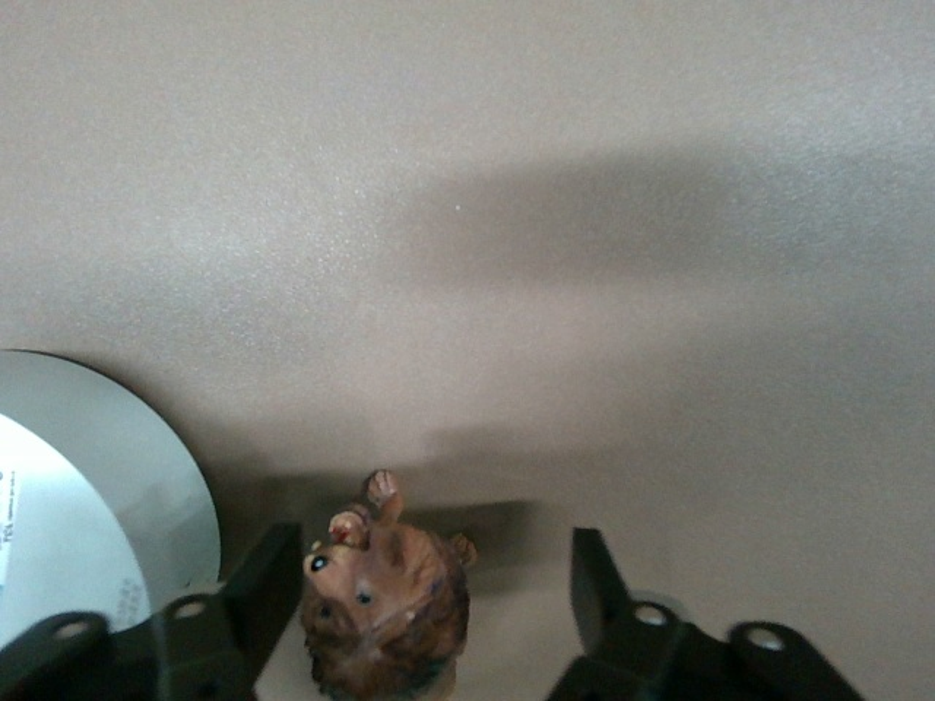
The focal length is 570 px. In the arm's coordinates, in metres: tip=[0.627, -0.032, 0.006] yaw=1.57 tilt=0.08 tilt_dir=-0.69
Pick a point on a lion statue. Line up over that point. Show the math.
Lion statue: pixel (387, 606)
Where the gripper would land: (438, 562)
Error right in the image ≈ -0.002 m
Error up in the image ≈ 0.024 m, ignoring height (the point only appears below the landing spot because of the viewpoint)
Image right, in the arm's axes = (cos(yaw), sin(yaw)) = (cos(1.57), sin(1.57)) = (0.001, 1.000)
Image up, in the arm's axes = (-sin(yaw), cos(yaw)) = (-1.000, 0.001)
Move = error right · image right + error up · image up = -0.002 · (0.001, 1.000) + 0.024 · (-1.000, 0.001) = (-0.024, -0.002) m
Goal = tip + move = (0.627, -0.032) + (-0.024, -0.002) = (0.603, -0.034) m
Length of the move = √((-0.024)² + (-0.002)²) = 0.024 m
Lined up to begin with (within 0.02 m)? 0.024 ≥ 0.02, so no
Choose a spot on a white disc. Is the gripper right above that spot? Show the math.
White disc: pixel (89, 495)
Where the gripper would land: (438, 562)
Error right in the image ≈ -0.080 m
Error up in the image ≈ 0.034 m
Image right, in the arm's axes = (cos(yaw), sin(yaw)) = (cos(1.57), sin(1.57)) = (0.001, 1.000)
Image up, in the arm's axes = (-sin(yaw), cos(yaw)) = (-1.000, 0.001)
Move = error right · image right + error up · image up = -0.080 · (0.001, 1.000) + 0.034 · (-1.000, 0.001) = (-0.034, -0.080) m
Goal = tip + move = (0.627, -0.032) + (-0.034, -0.080) = (0.593, -0.112) m
Length of the move = √((-0.034)² + (-0.080)²) = 0.087 m
Lined up (within 0.02 m)? 0.087 ≥ 0.02, so no
